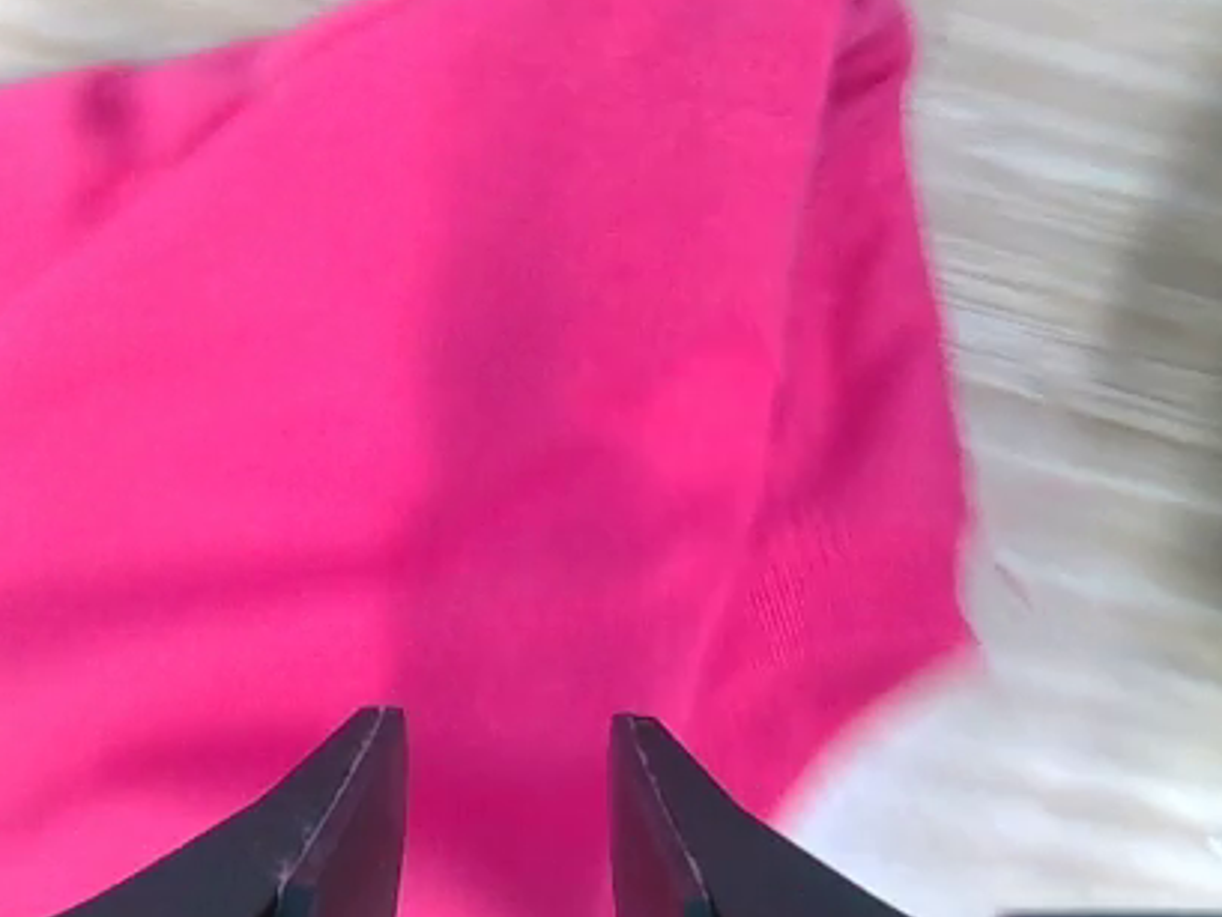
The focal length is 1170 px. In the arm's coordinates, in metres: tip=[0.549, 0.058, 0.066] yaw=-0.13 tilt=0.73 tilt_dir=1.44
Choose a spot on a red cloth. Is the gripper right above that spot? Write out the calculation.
Red cloth: pixel (452, 350)
Where the gripper would land: (505, 666)
Offset right in the picture: about -0.009 m
Offset up in the picture: about 0.051 m
Picture right, in the arm's axes = (cos(yaw), sin(yaw)) = (cos(-0.13), sin(-0.13)) = (0.992, -0.130)
Picture up, in the arm's axes = (-sin(yaw), cos(yaw)) = (0.130, 0.992)
Move = offset right * picture right + offset up * picture up = -0.009 * (0.992, -0.130) + 0.051 * (0.130, 0.992) = (-0.002, 0.052) m
Target = tip + move = (0.549, 0.058) + (-0.002, 0.052) = (0.547, 0.110) m
Length of the move = sqrt((-0.002)^2 + 0.052^2) = 0.052 m
Lined up (within 0.02 m)? 0.052 >= 0.02, so no
